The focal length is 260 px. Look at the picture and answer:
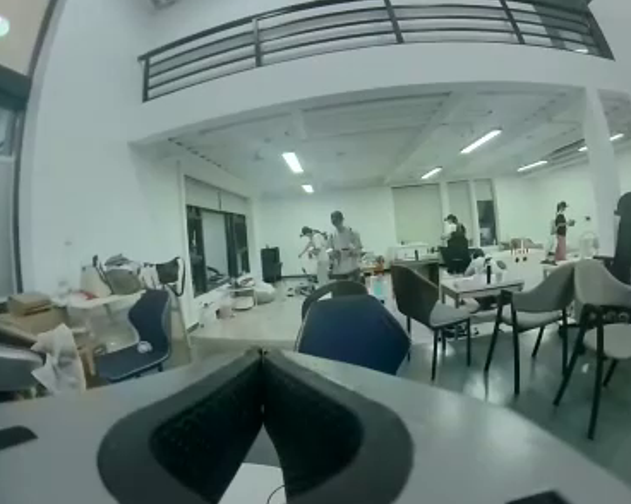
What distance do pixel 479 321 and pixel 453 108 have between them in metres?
2.700

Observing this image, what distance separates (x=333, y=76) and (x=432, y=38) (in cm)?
147.5

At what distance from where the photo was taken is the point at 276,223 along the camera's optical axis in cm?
641.6

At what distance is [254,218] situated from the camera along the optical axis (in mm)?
6466

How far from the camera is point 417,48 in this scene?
235.0 centimetres

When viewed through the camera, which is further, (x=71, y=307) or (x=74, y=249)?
(x=74, y=249)

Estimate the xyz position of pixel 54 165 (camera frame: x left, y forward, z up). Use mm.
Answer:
(2511, 1628, 786)

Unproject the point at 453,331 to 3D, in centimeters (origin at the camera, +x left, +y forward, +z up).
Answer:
(-153.0, 278.2, -88.8)

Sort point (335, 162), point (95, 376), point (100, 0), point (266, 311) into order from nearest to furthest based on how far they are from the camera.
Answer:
point (95, 376) → point (100, 0) → point (266, 311) → point (335, 162)

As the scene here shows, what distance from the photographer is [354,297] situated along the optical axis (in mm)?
1232

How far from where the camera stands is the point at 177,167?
379.0cm

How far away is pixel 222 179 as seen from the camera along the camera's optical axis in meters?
5.224

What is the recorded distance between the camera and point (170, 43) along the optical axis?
254.9 cm

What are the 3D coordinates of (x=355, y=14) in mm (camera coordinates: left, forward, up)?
(-661, 2525, 2942)

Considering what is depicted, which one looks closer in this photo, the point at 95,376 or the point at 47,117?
the point at 95,376

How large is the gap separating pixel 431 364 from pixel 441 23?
3862mm

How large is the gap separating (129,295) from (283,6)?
13.187 ft

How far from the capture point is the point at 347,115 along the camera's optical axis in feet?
11.508

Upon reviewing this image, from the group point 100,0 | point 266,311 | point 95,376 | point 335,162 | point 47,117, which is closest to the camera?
point 95,376

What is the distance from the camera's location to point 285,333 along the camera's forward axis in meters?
3.768

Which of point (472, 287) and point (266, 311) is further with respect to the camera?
point (266, 311)

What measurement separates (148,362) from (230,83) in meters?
2.916

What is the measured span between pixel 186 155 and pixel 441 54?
4.118 meters
